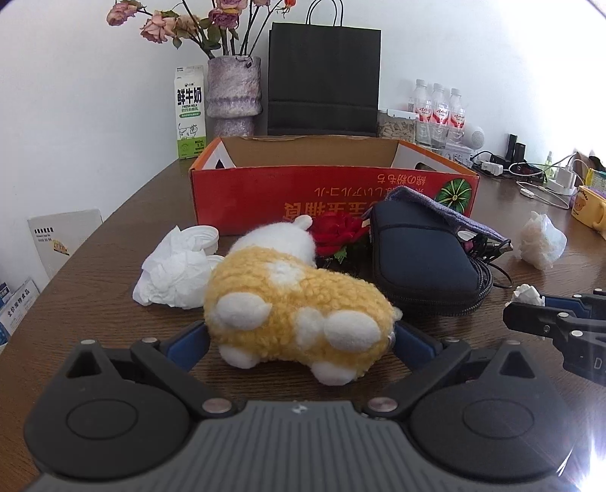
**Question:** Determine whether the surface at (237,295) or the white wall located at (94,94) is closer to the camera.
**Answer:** The surface at (237,295).

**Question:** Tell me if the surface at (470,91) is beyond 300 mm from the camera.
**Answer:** Yes.

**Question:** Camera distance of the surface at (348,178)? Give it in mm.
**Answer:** Approximately 270 mm.

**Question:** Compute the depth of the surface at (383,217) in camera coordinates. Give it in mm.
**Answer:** Approximately 231 mm.

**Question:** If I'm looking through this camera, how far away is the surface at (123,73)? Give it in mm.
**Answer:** Approximately 567 mm.

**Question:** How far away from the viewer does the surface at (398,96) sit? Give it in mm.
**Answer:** Approximately 681 mm.

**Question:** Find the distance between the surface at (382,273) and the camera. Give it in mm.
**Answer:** Approximately 170 mm.

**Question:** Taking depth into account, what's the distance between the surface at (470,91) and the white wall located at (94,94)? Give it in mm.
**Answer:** Approximately 1157 mm.

